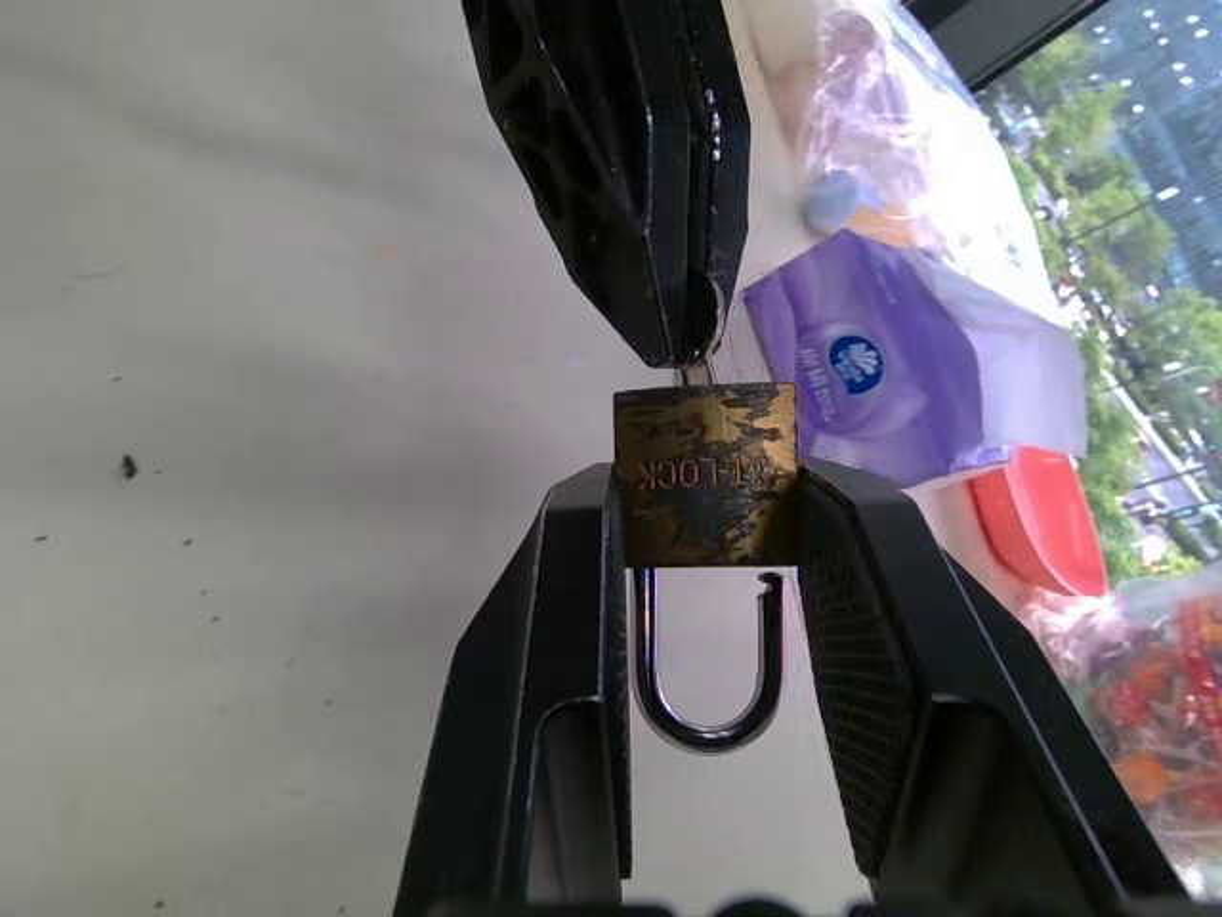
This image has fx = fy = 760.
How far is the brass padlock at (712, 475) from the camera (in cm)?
9.7
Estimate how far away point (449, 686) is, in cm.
6.3
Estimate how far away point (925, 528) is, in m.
0.076
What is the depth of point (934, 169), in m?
0.417
